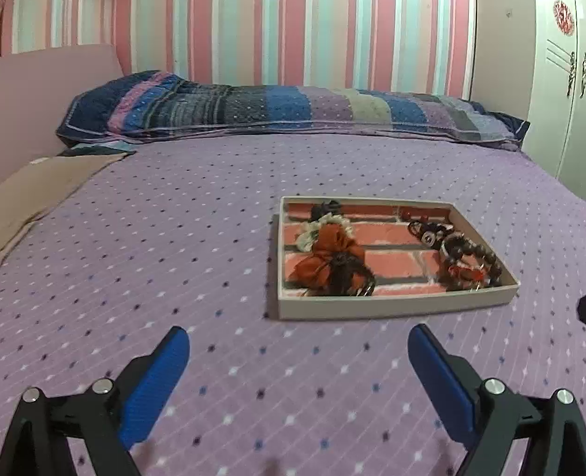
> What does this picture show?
A shallow white-edged tray holding hair ties or scrunchies sits on a bed with a purple patterned cover, with two gripper fingers in the foreground.
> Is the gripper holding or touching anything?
No, the gripper is open and not holding anything.
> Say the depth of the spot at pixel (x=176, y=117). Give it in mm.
988 millimetres
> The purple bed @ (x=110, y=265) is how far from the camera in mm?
376 millimetres
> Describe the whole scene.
A bed with a patterned purple cover fills most of the view, with an open tray of dark, orange and cream hair accessories on it. A folded, multicoloured striped blanket or quilt lies along the far side, in front of striped curtains. Beige fabric is on the left, a pale cabinet stands at the right, and two dark gripper fingers with blue inner surfaces reach in from the bottom.
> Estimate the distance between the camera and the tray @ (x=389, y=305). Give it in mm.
301 millimetres
